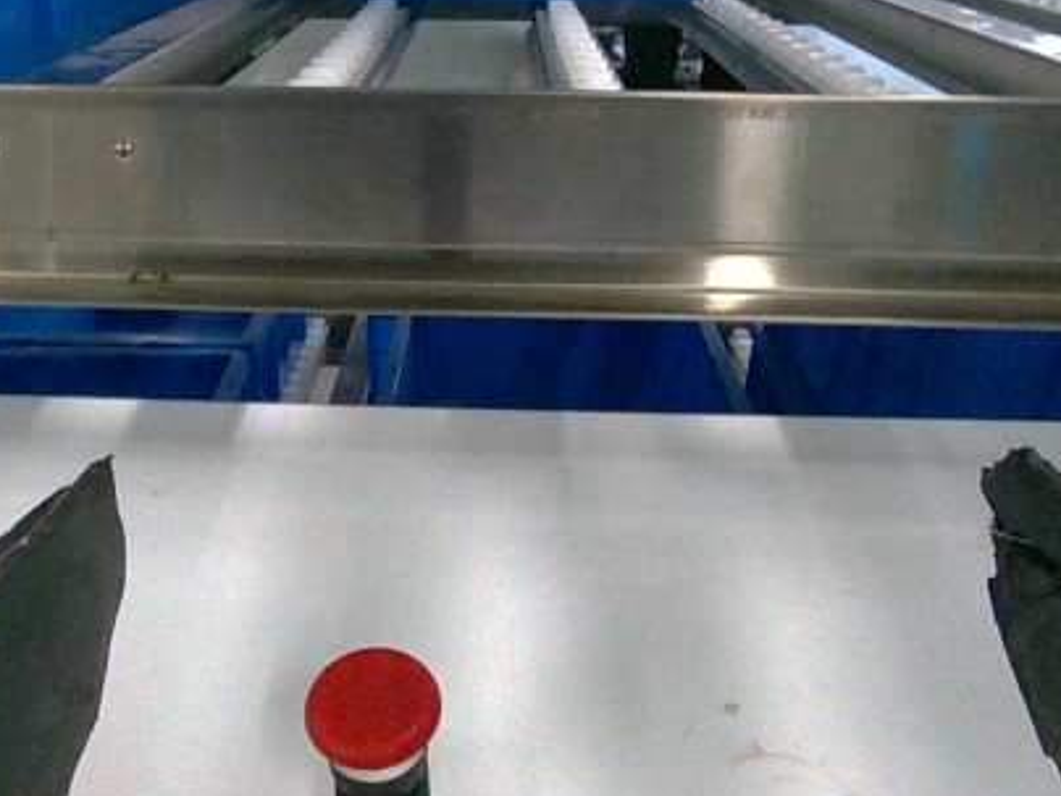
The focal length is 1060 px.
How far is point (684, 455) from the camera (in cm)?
50.0
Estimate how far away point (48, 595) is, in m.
0.088
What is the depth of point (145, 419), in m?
0.527
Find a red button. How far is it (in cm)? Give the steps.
Location: (374, 702)
Edge pixels: (305, 710), (439, 710)
Size in the image = 439 - 305 = 134 px
True size ~ 3.7 cm
Distance = focal length * true size / size in the image = 1060 * 3.7 / 134 = 29.3 cm
